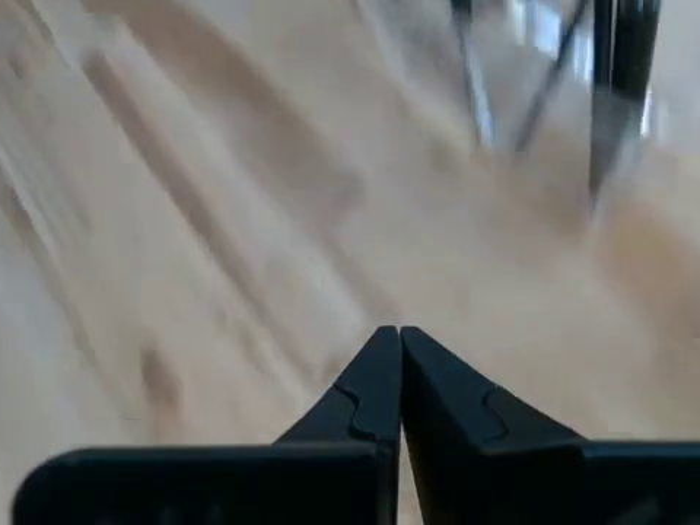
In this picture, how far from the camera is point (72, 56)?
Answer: around 33.7 cm
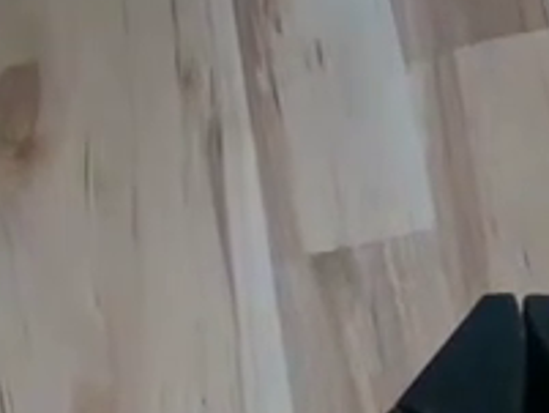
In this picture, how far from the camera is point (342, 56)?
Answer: around 24.7 cm
